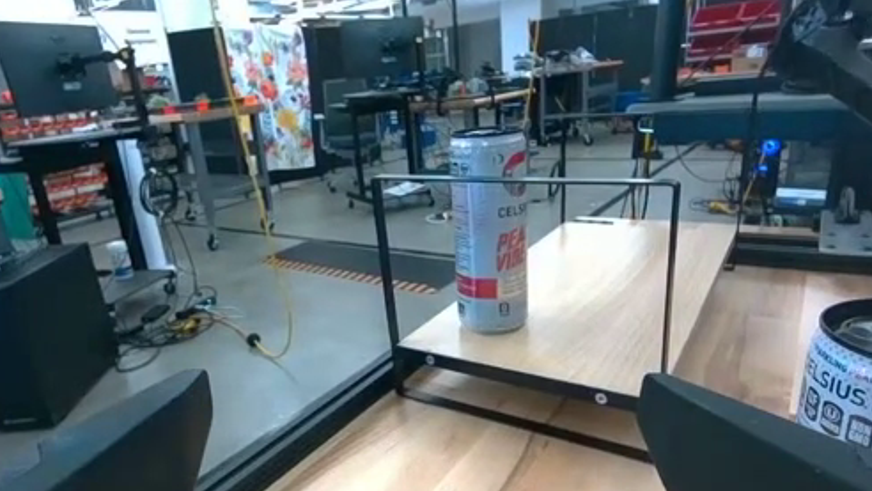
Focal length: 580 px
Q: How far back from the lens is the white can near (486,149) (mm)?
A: Around 410mm.
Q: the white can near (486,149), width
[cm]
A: Around 5.2cm.
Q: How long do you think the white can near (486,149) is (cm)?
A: Around 15.8cm.
